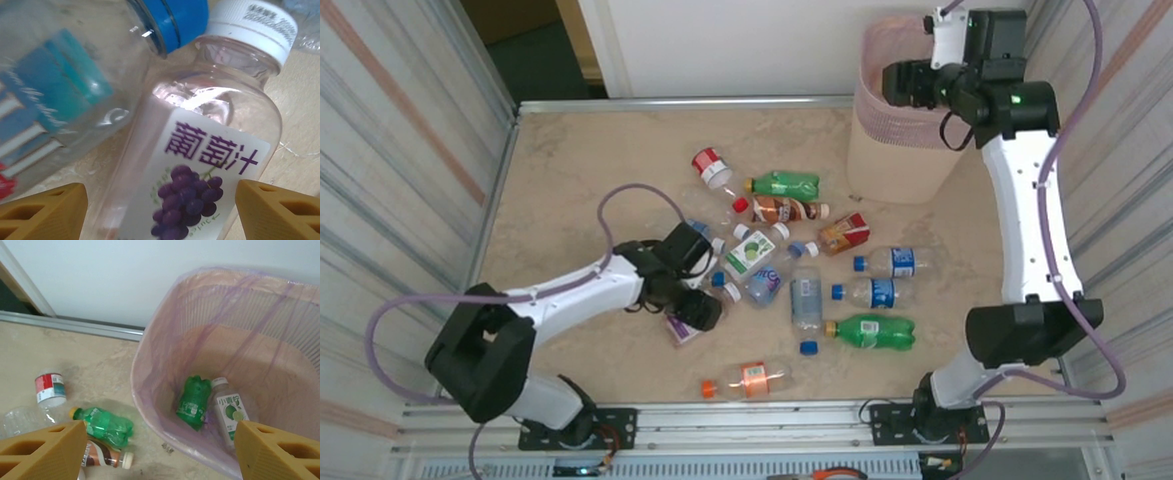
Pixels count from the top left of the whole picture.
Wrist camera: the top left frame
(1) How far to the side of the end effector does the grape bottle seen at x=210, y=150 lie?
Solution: That's 2.1 cm right.
